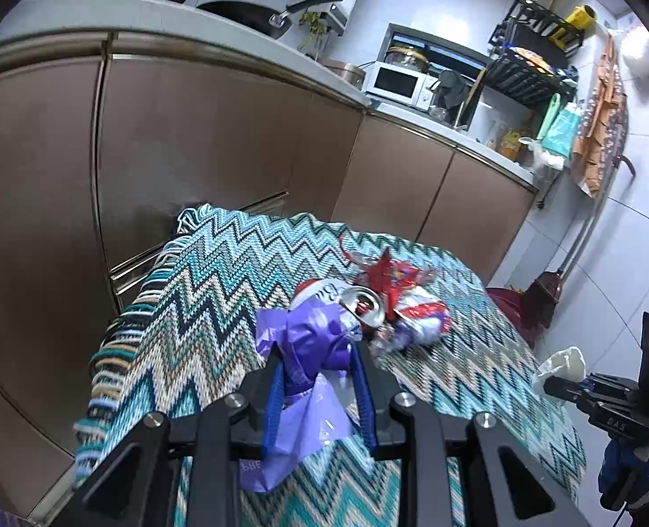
<question>How far does the camera sit from the spot at pixel (179, 339), in inches? Return JSON.</question>
<answer>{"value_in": 8.8}</answer>
<question>Is the spot at pixel (418, 64) out past 23 in from the camera? Return JSON.</question>
<answer>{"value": true}</answer>
<question>For this image, is the spot at pixel (255, 83) less than 30 in away from the camera? Return JSON.</question>
<answer>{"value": true}</answer>
<question>quick q: the spot at pixel (127, 162) farther from cam than the spot at pixel (493, 285)? Return JSON.</question>
<answer>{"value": false}</answer>
